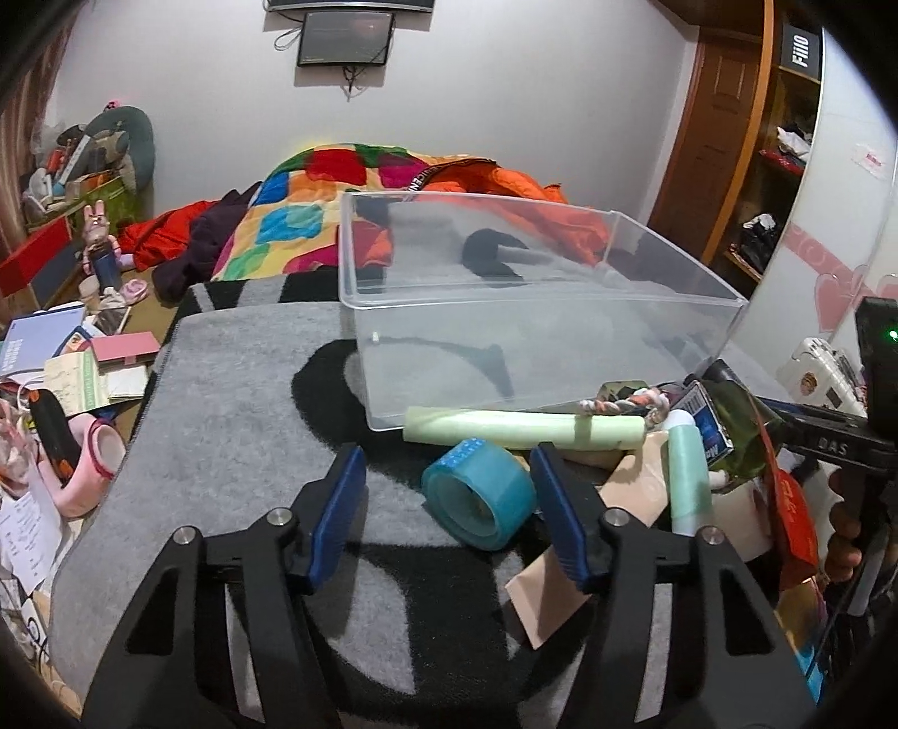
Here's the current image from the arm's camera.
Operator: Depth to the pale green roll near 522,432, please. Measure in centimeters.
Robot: 14cm
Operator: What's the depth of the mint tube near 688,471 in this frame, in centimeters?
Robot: 12cm
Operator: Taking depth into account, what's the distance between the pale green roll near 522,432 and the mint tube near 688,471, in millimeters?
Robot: 82mm
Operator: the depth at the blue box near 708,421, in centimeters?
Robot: 15cm
